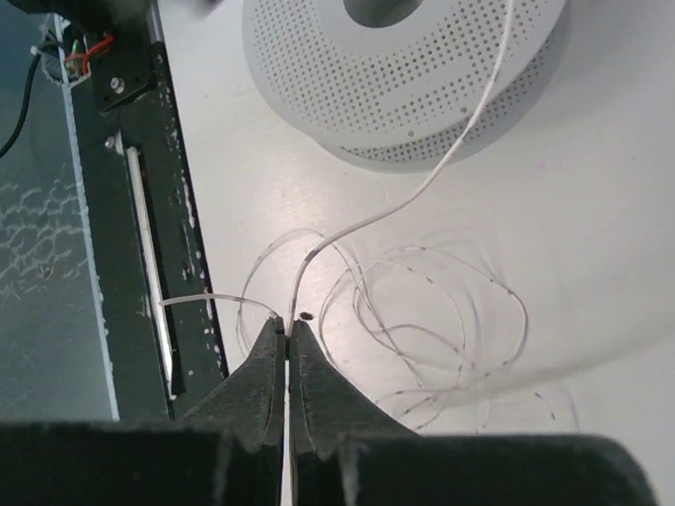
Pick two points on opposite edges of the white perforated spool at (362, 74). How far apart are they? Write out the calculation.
Actual size ~ 14.7 cm
Endpoints: (252, 74), (489, 74)
Size in the image = 489 - 252 = 237 px
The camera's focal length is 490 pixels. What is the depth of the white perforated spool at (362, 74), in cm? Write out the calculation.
Distance = focal length * actual size / size in the image = 490 * 14.7 / 237 = 30.4 cm
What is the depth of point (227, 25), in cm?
42.0
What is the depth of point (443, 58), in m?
0.268
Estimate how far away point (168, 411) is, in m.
0.419
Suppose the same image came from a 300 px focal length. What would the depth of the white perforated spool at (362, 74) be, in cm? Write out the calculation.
Distance = focal length * actual size / size in the image = 300 * 14.7 / 237 = 18.6 cm
